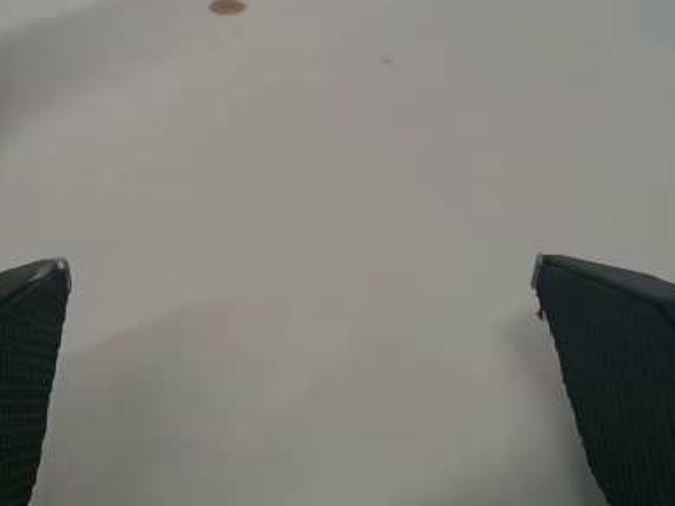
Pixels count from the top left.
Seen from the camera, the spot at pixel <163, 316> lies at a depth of 12.3 centimetres.
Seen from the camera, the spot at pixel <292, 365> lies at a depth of 11.9 centimetres.
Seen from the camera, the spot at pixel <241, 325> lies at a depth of 12.4 centimetres.
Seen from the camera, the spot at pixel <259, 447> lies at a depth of 10.8 centimetres.
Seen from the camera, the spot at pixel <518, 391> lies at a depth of 11.4 centimetres.
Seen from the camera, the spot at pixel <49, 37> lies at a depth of 20.7 centimetres.
